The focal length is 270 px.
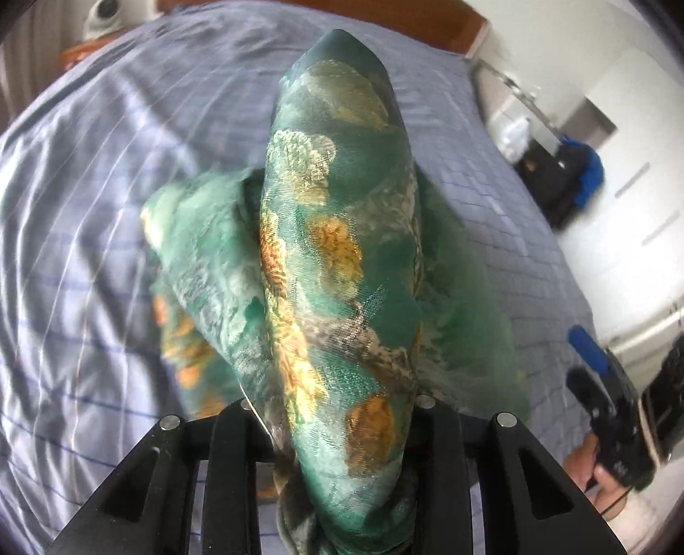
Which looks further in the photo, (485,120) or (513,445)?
(485,120)

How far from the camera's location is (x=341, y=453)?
56 millimetres

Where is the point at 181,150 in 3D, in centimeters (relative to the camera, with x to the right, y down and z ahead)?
(-18.2, -14.6, 24.8)

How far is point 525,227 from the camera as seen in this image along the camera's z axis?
54.5 centimetres

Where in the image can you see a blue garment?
(592, 173)

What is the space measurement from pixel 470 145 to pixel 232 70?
0.686 meters

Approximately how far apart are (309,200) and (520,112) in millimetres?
1923

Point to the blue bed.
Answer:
(71,209)

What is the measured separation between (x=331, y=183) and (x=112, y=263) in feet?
0.717

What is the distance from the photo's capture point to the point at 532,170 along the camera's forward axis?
1401mm

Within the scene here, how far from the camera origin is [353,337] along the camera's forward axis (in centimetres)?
6.2

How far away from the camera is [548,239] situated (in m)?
0.596

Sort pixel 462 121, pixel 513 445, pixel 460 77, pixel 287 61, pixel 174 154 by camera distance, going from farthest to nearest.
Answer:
pixel 460 77, pixel 462 121, pixel 287 61, pixel 174 154, pixel 513 445

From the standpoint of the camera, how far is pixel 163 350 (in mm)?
164

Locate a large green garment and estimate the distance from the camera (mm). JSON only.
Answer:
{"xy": [338, 235], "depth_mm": 66}

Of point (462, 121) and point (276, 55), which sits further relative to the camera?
point (462, 121)

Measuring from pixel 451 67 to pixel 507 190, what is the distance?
107.9 centimetres

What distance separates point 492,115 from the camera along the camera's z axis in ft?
4.208

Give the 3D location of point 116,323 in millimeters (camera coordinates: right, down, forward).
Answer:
(-174, 35, 156)

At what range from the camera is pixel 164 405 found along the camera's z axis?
14.7cm
